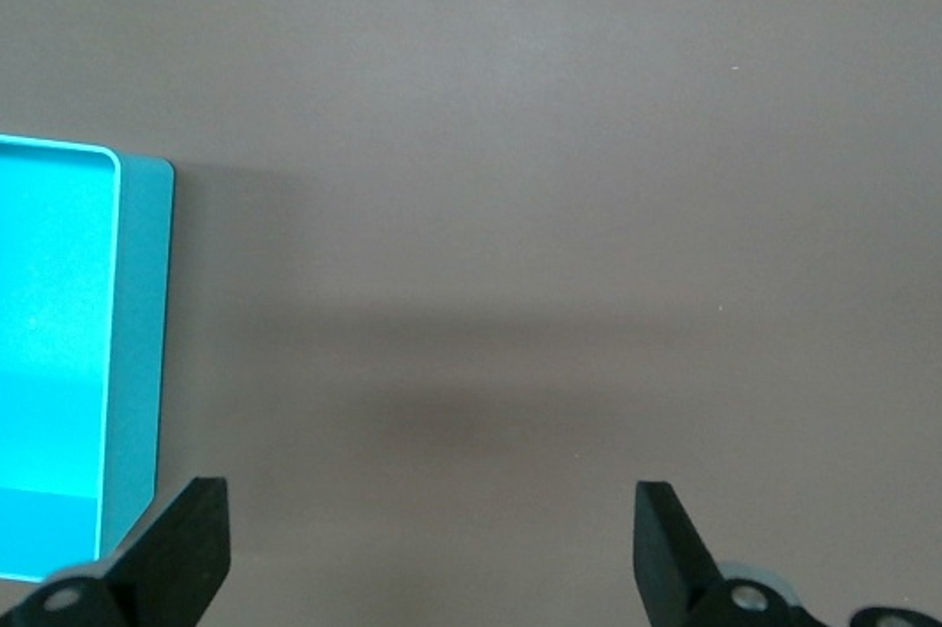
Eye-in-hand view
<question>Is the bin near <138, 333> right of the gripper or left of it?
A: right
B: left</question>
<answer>B</answer>
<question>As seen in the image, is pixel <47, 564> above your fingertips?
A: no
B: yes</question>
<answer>A</answer>
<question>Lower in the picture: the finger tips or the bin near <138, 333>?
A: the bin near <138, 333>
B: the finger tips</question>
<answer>B</answer>
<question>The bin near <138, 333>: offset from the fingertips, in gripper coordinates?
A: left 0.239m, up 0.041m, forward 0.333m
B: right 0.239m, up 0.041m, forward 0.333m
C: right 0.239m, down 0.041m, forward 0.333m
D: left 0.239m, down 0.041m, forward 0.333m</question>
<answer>D</answer>
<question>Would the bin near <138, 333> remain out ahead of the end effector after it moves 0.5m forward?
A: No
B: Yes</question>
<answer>A</answer>
